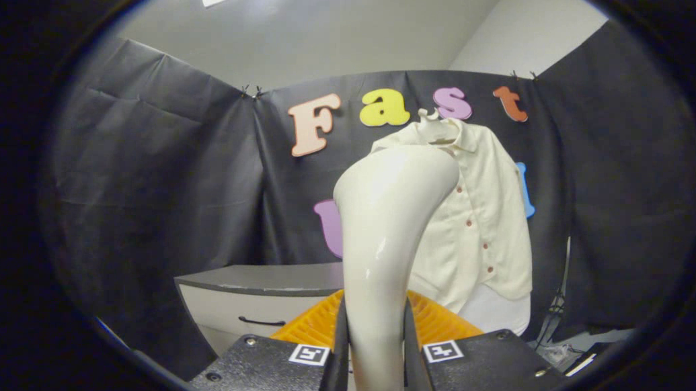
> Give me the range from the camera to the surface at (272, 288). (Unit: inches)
13.8
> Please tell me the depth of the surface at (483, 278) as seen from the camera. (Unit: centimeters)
41.9
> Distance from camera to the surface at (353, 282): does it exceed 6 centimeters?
Yep.
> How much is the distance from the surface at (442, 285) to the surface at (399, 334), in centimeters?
40.5
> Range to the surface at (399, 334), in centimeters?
9.6
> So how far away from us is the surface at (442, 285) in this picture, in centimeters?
42.6
